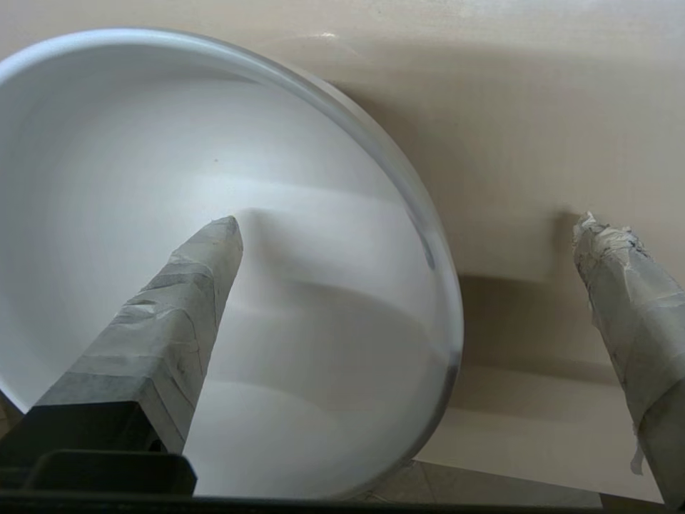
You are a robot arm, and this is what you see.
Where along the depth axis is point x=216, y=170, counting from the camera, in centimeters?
~15.7 centimeters.
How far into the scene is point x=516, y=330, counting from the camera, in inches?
~7.5 inches.
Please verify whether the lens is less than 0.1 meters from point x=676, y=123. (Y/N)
N.
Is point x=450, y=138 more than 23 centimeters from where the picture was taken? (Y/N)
N.
